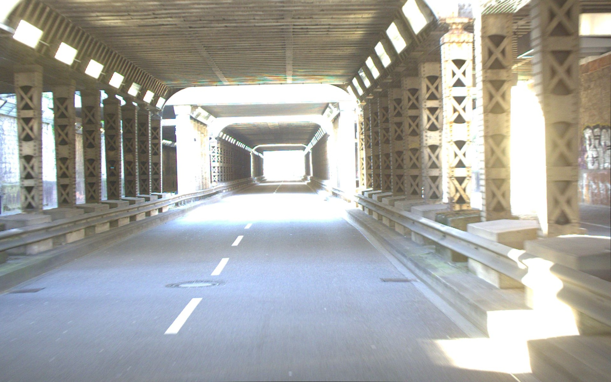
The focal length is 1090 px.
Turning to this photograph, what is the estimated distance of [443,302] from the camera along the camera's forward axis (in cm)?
1280

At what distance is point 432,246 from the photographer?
59.7ft

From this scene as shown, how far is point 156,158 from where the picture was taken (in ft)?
123

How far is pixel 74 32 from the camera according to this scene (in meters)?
22.8

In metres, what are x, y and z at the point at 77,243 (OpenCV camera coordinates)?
(-4.50, 1.11, 21.66)

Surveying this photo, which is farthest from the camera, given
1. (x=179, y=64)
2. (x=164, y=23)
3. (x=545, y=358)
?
(x=179, y=64)

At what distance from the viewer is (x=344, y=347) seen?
9.57 meters

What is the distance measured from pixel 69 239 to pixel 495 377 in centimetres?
1499

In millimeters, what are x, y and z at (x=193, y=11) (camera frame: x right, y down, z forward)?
(-2214, -3523, 22066)

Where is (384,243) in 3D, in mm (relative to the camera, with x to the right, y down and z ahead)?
(1626, 1129, 21912)

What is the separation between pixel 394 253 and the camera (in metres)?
19.8

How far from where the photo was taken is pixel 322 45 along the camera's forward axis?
2872cm

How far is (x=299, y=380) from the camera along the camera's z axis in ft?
26.6

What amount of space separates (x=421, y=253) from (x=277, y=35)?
1042 cm

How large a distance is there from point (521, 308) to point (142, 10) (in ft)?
42.8

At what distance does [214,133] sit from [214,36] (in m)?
35.5

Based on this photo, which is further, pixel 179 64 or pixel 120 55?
pixel 179 64

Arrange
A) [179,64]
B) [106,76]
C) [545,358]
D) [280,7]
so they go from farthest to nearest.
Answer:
[179,64] > [106,76] > [280,7] > [545,358]

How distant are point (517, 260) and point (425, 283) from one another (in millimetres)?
3808

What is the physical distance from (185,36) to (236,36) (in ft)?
4.25

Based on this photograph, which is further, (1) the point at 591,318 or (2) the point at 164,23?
(2) the point at 164,23

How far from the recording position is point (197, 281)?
1537 cm

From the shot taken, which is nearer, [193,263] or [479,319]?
[479,319]
